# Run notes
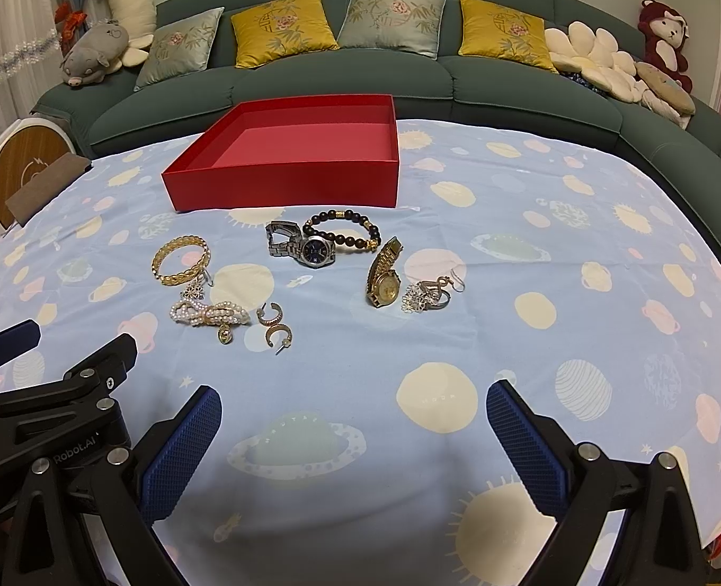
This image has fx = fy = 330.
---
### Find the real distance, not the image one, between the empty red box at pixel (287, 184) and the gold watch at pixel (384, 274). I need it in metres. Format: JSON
{"result_m": 0.129}

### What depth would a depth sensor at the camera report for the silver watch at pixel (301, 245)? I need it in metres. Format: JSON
{"result_m": 0.245}

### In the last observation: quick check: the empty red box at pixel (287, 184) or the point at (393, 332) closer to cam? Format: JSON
{"result": "point at (393, 332)"}

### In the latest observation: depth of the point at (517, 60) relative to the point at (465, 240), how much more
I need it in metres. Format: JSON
{"result_m": 0.674}

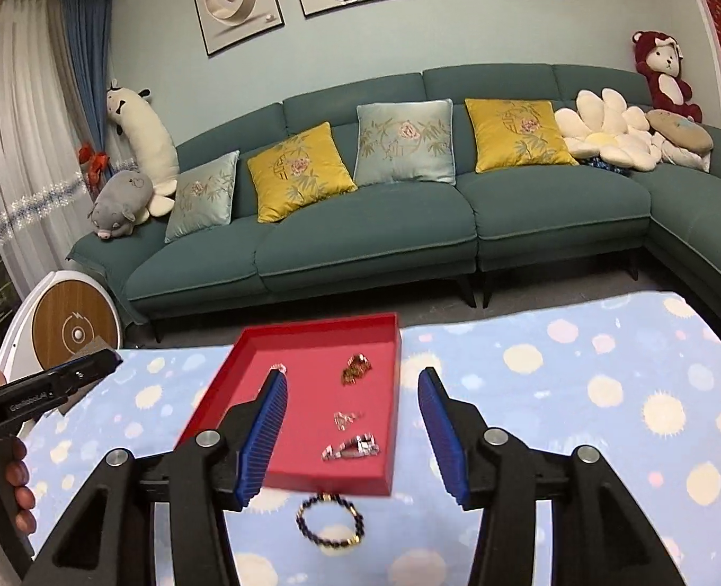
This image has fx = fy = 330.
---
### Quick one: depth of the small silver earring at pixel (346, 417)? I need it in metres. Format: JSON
{"result_m": 0.360}

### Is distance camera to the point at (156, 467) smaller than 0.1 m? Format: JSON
{"result": true}

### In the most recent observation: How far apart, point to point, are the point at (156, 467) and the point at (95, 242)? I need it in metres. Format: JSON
{"result_m": 1.579}

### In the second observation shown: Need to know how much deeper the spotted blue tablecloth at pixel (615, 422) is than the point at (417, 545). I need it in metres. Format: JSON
{"result_m": 0.032}

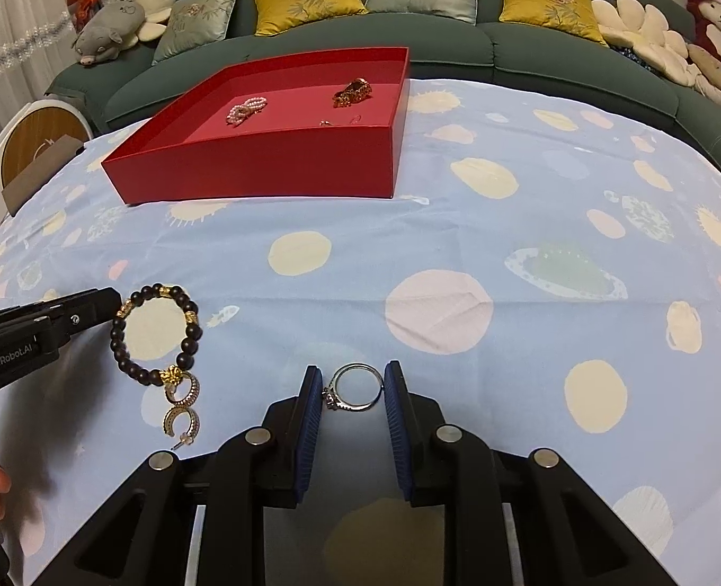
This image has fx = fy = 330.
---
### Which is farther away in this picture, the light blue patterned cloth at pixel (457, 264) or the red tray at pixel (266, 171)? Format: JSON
{"result": "red tray"}

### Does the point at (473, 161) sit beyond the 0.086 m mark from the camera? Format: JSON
{"result": true}

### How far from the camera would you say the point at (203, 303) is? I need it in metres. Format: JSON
{"result_m": 0.157}

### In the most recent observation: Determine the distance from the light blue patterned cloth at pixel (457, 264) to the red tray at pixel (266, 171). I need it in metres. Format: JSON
{"result_m": 0.127}

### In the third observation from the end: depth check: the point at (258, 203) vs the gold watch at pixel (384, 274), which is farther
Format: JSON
{"result": "point at (258, 203)"}

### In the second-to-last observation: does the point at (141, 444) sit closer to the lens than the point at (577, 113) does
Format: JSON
{"result": true}

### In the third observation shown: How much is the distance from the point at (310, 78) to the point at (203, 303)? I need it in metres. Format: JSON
{"result_m": 0.323}

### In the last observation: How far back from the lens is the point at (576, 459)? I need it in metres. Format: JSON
{"result_m": 0.095}

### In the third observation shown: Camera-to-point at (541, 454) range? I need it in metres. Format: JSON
{"result_m": 0.063}

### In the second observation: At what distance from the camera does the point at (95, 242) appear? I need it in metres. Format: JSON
{"result_m": 1.112}

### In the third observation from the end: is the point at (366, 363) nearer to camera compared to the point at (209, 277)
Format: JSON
{"result": true}

